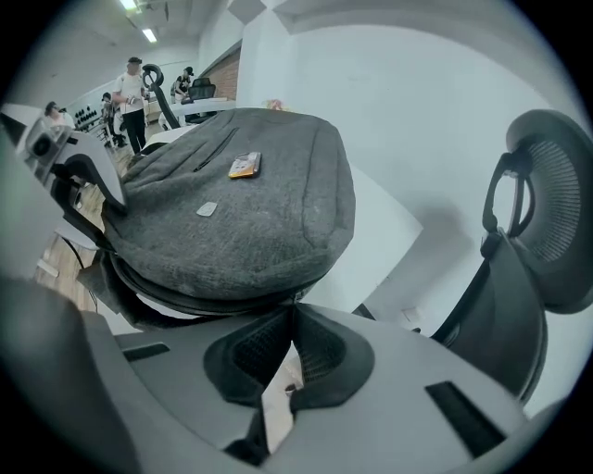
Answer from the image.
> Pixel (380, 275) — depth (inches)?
The camera is 7.0 inches from pixel (380, 275).
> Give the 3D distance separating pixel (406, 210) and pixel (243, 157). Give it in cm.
Roughly 38.2 centimeters.
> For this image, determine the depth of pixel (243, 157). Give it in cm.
About 19.0 centimeters from the camera.
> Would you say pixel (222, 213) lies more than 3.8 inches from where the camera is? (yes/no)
Yes
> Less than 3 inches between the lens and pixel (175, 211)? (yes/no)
No
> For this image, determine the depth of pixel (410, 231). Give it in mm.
The camera is 252 millimeters from pixel (410, 231).
